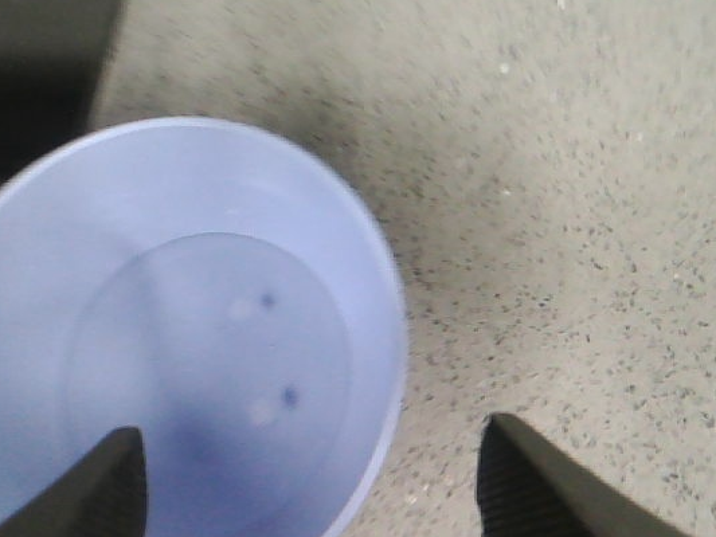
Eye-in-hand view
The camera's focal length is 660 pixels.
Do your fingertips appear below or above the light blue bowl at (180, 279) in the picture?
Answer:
Below
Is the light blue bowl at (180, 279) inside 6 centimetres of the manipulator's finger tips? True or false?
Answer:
False
